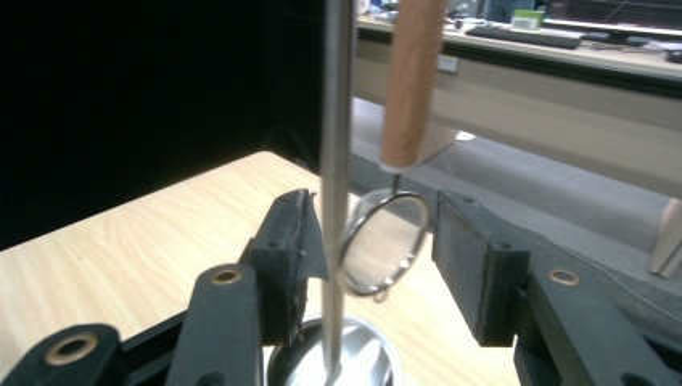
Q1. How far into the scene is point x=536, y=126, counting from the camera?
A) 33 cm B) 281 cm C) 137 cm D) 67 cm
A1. C

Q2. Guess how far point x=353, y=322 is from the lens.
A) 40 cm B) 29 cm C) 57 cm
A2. A

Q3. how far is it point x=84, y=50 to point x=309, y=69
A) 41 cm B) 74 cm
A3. B

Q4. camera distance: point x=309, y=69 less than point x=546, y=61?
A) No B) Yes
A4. A

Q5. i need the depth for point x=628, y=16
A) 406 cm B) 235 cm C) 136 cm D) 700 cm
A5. C

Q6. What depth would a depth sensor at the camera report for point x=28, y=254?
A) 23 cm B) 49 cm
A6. B

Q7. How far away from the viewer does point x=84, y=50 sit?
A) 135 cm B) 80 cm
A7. B

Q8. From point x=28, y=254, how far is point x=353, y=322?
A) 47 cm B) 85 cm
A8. A

